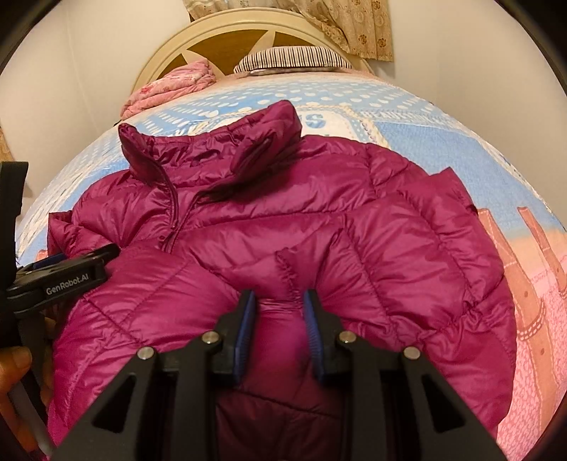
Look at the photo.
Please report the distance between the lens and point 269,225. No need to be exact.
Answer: That's 0.14 meters.
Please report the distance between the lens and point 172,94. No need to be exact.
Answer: That's 0.85 meters.
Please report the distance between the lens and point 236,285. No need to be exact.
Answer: That's 0.12 meters.
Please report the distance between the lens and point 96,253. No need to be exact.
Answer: That's 0.13 meters.
